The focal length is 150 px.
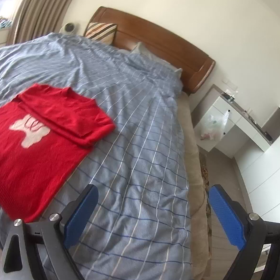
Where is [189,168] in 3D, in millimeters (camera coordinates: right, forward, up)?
(220, 617, -128)

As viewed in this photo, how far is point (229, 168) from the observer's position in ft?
6.756

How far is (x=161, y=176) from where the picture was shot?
0.440 m

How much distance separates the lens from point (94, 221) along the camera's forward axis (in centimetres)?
26.6

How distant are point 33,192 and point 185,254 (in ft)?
1.198

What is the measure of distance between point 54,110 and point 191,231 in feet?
1.902

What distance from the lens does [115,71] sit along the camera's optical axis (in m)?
1.054

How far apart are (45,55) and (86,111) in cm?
68.6

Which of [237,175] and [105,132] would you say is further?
[237,175]

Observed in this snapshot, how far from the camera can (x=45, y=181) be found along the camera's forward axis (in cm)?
26.5

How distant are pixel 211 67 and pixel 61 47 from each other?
5.503ft

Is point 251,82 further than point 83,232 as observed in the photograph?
Yes

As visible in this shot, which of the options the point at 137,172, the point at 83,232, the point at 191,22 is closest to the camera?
the point at 83,232

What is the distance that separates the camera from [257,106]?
1724 mm

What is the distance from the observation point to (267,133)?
1.786m

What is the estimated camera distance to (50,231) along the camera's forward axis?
54mm

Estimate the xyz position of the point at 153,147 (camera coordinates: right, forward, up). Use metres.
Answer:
(0.049, 0.519, -0.026)
